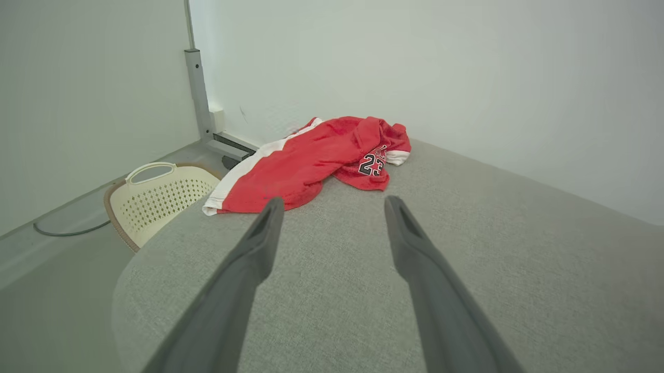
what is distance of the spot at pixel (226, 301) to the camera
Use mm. Somewhere near 64 mm.
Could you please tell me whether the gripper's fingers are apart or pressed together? They are apart.
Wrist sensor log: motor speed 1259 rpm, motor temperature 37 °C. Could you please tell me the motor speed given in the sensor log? 1259 rpm
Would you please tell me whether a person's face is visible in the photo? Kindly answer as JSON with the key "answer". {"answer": "no"}
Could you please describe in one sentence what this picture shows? A gripper's two fingers reach over a grey surface where a piece of clothing lies, with a basket beside it and pale walls behind.
